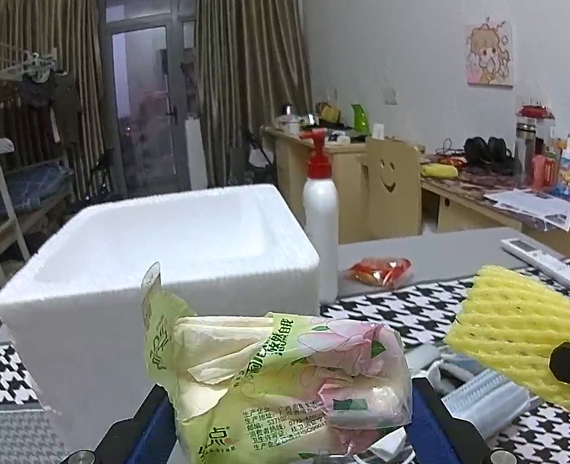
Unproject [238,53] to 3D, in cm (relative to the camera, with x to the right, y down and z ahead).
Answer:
(-47.3, -184.1, 354.2)

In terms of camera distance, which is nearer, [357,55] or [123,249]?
[123,249]

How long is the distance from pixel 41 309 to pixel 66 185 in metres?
3.62

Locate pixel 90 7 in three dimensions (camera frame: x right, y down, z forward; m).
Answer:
(-1.924, -2.341, 2.949)

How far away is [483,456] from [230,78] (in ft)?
12.81

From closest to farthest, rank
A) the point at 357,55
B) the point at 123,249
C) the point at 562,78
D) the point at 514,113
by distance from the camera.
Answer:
the point at 123,249 < the point at 562,78 < the point at 514,113 < the point at 357,55

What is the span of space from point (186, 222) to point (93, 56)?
3800 mm

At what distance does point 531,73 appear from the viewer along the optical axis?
46.53 inches

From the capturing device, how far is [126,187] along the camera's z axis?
381.7cm

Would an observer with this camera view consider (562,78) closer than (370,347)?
No

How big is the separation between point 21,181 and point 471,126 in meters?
3.44

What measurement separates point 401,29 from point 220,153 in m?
2.26

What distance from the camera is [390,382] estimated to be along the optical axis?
10.2 centimetres

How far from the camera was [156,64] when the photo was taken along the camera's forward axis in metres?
3.50

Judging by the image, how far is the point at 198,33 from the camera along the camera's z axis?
3363 mm

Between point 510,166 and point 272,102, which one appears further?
point 272,102

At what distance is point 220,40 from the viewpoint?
343.2cm

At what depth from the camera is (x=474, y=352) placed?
0.16 meters

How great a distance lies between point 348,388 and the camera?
10.0cm

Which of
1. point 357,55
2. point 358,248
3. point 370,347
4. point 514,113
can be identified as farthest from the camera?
point 357,55

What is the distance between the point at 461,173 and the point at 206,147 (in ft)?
9.65

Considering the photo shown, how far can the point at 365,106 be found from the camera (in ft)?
8.72

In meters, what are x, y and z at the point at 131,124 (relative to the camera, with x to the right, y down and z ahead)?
(-1.585, -1.165, 3.622)
